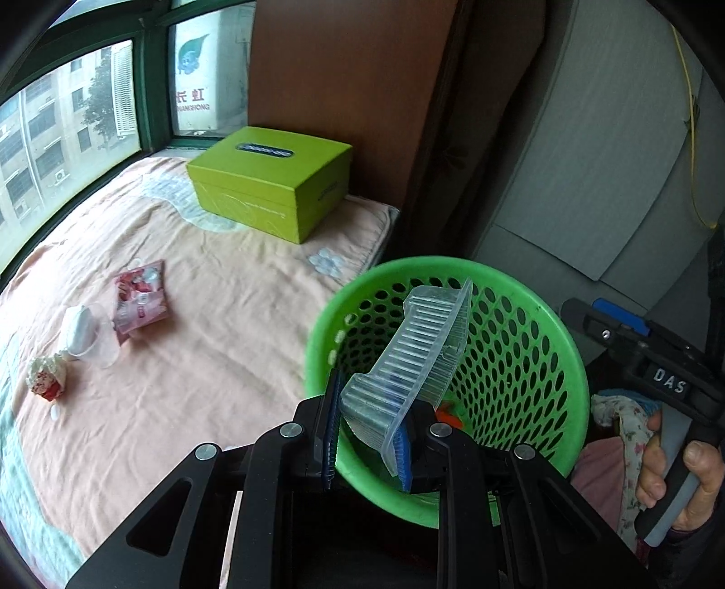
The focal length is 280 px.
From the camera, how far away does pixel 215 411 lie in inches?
8.08

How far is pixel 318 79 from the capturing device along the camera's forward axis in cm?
30.1

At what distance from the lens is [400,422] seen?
87 mm

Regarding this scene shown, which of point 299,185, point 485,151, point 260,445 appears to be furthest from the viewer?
point 485,151

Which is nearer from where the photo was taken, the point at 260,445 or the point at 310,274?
the point at 260,445

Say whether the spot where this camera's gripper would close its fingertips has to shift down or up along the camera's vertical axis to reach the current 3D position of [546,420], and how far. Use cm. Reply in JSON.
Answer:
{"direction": "down", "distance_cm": 8.3}

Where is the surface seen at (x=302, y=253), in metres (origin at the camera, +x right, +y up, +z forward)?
(-0.073, 0.068, 0.335)

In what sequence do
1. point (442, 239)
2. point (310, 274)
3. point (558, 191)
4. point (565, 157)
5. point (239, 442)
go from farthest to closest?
point (442, 239) > point (558, 191) > point (565, 157) > point (310, 274) > point (239, 442)

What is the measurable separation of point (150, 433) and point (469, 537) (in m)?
0.260

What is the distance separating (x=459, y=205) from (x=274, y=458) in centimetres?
79.9

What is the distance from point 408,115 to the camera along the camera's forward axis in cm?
31.3

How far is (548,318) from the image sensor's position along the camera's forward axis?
0.260m

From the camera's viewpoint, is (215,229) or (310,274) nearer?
(310,274)

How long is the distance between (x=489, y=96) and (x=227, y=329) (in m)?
0.695

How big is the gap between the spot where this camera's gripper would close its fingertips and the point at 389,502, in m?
0.091

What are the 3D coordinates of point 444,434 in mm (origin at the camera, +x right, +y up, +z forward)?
(25, -38, 75)

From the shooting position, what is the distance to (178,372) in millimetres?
219

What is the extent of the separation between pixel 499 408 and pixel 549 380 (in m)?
0.109

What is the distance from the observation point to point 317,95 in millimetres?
322

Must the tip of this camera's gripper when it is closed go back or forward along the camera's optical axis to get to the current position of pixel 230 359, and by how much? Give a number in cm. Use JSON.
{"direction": "forward", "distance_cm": 10.7}

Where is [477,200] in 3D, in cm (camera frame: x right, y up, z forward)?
(31.5, 29.4, 67.1)

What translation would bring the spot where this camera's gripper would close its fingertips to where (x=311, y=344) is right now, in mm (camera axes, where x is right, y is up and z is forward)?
(-40, 6, 90)

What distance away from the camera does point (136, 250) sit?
1.002ft

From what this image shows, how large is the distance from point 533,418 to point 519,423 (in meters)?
0.034

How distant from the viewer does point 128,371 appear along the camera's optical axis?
205mm

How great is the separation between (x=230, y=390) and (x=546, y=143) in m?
0.683

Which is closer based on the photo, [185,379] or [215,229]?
[185,379]
